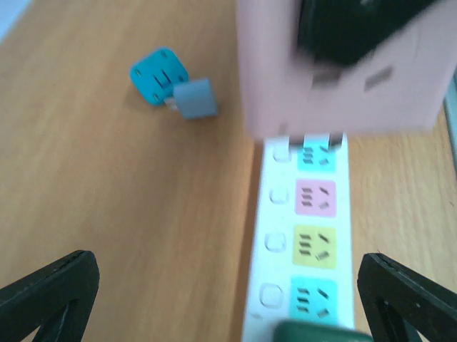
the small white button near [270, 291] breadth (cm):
1.7
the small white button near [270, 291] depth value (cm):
21.3
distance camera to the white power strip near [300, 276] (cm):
21.5
